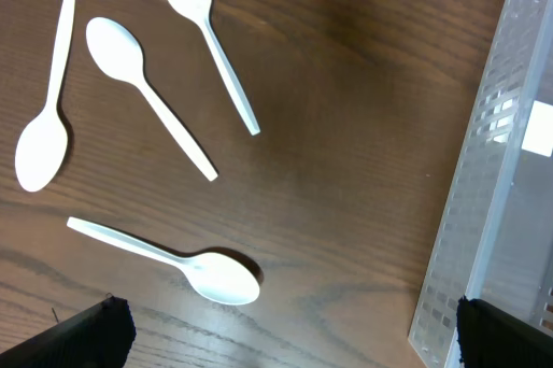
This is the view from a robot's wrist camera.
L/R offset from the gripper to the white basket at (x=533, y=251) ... Right 21.3 cm
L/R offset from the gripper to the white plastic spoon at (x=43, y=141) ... Left 19.9 cm
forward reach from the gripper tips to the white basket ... 18.1 cm
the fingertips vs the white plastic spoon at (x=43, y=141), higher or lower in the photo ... Lower
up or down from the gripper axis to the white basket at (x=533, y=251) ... Down
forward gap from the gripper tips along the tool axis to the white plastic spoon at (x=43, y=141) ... 19.8 cm
